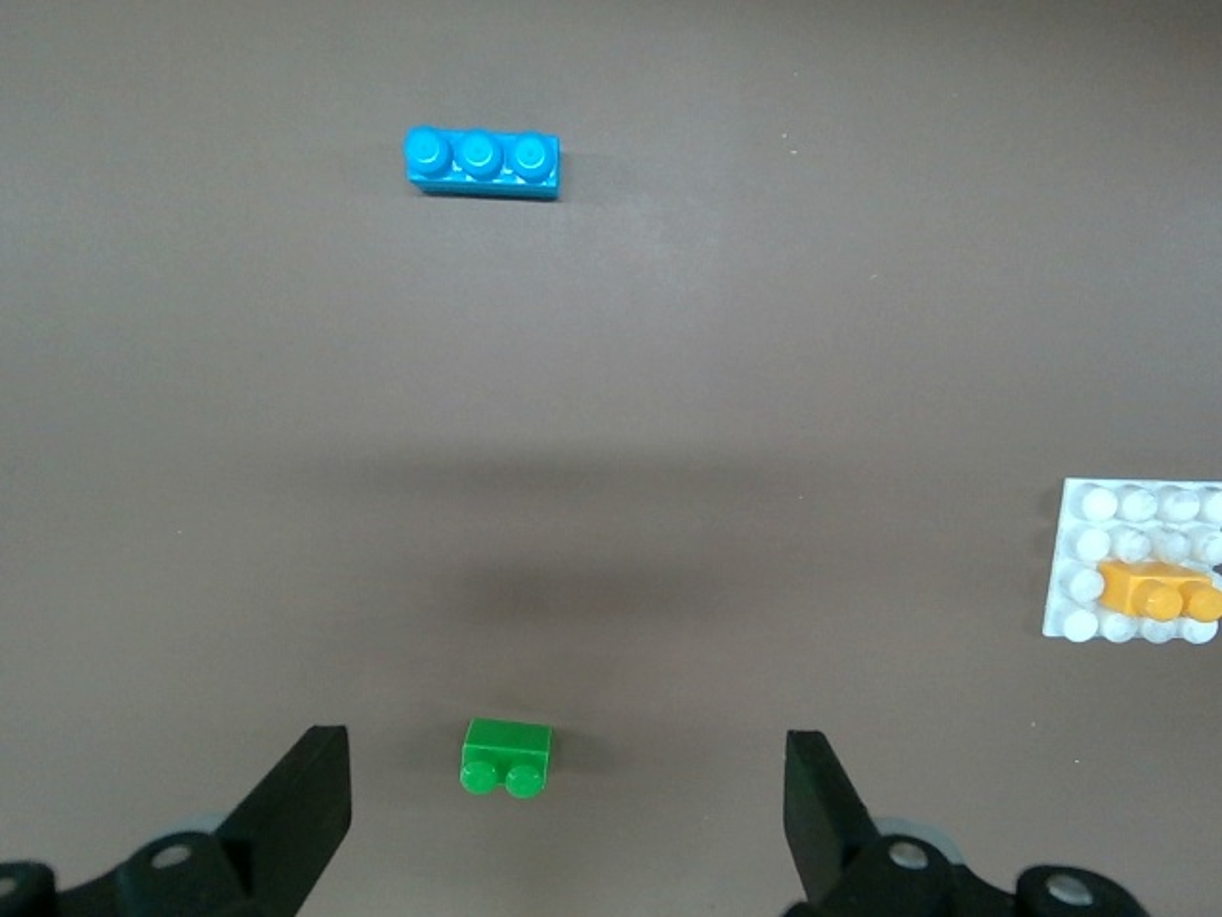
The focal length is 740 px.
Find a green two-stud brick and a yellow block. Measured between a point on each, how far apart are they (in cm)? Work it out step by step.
Green two-stud brick: pixel (503, 753), depth ≈ 54.3 cm
Yellow block: pixel (1156, 591), depth ≈ 52.9 cm
Offset in the image plane ≈ 48.8 cm
Depth offset = 54.3 - 52.9 = 1.4 cm
Straight-line distance = √(offset in the image plane² + depth offset²) = √(48.8² + 1.4²) = 48.8 cm
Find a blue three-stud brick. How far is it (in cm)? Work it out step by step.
Position in the image: (485, 163)
Edges: (406, 158), (559, 166)
Size in the image = √((559 - 406)² + (166 - 158)²) = 153 px
Physical size ≈ 9.3 cm
Depth = focal length · physical size / size in the image = 740 · 9.3 / 153 = 45.0 cm
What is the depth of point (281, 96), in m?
0.48
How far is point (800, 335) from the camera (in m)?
0.53
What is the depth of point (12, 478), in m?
0.52
